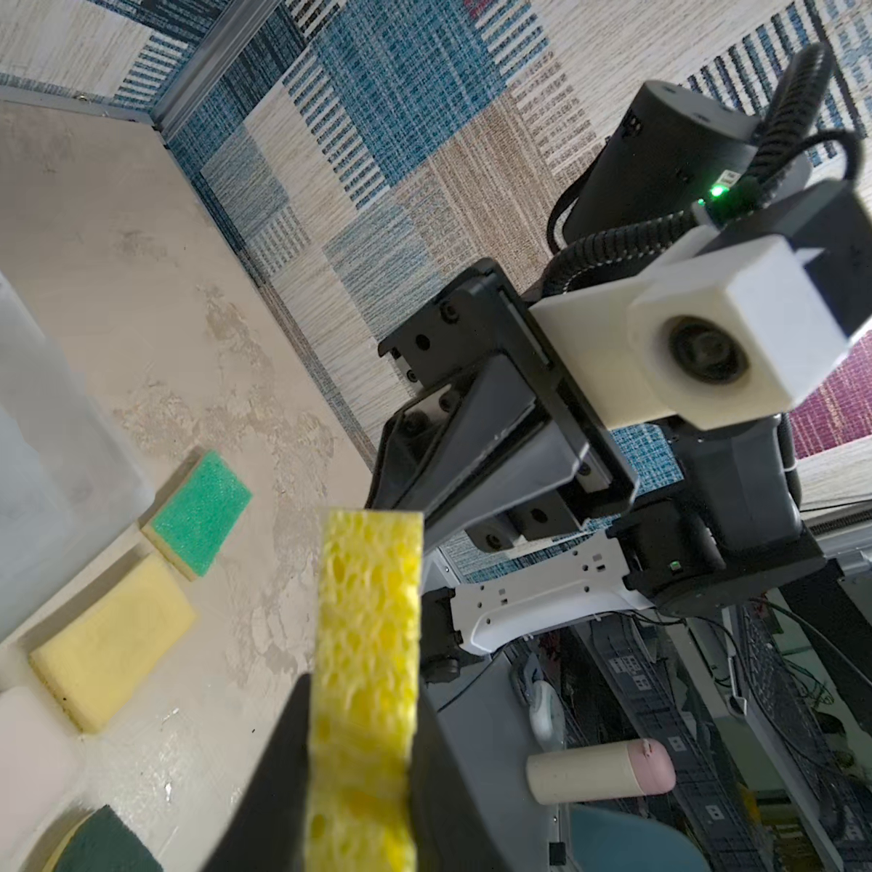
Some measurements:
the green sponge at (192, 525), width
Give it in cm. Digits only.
6.6
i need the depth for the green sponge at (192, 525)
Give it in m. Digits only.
0.482
